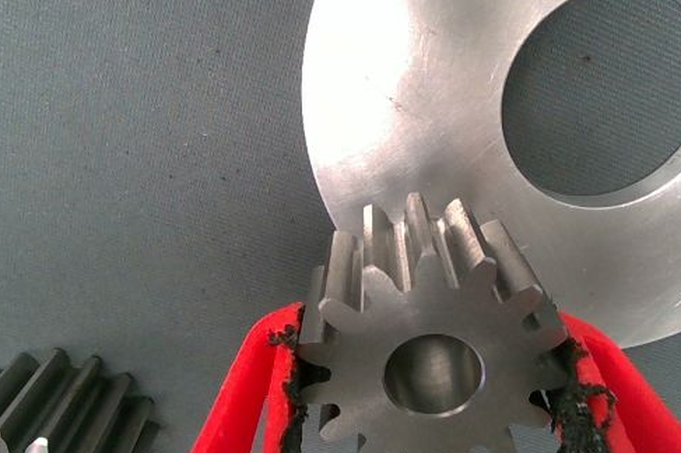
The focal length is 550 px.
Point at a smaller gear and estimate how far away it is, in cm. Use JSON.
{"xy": [431, 365], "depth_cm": 9.0}
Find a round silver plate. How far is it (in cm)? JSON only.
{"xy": [406, 65], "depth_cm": 11.7}
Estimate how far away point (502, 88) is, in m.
0.121
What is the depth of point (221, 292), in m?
0.145
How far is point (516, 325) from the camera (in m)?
0.079
